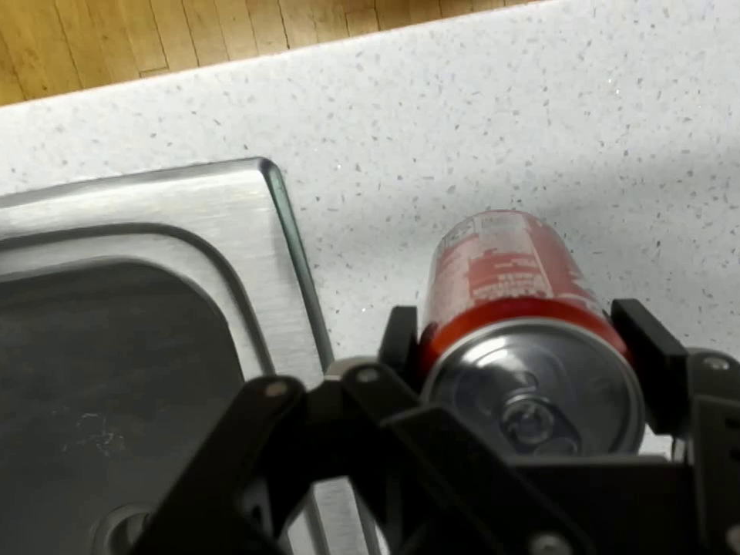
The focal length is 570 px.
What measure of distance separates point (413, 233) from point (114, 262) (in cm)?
14.6

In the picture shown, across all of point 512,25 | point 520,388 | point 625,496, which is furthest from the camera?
point 512,25

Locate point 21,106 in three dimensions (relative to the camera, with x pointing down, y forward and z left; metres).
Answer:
(-0.076, 0.264, 0.155)

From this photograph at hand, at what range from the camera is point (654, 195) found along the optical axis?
0.851 feet

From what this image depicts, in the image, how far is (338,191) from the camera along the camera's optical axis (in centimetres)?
26.9

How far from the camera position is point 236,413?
0.111 m

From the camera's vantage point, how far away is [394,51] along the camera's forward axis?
0.813ft

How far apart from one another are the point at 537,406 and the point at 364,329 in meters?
0.170

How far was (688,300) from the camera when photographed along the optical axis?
273 millimetres

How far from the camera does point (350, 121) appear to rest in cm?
25.8

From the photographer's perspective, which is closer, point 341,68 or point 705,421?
point 705,421

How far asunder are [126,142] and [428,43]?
0.144 meters

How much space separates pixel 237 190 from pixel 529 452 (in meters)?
0.186

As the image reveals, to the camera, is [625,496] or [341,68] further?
[341,68]

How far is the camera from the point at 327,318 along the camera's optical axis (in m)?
0.290

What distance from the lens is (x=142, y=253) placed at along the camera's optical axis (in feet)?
0.917

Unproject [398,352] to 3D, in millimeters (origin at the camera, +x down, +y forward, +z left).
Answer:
(18, 135, -7)

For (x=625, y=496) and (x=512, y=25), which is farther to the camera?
(x=512, y=25)

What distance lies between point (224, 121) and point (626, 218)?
7.59 inches

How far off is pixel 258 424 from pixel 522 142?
197 millimetres

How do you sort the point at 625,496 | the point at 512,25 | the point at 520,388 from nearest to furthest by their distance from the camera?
the point at 625,496 → the point at 520,388 → the point at 512,25

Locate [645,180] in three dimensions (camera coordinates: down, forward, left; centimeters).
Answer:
(-4.6, 25.8, -12.9)

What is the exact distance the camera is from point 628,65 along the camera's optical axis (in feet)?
0.798
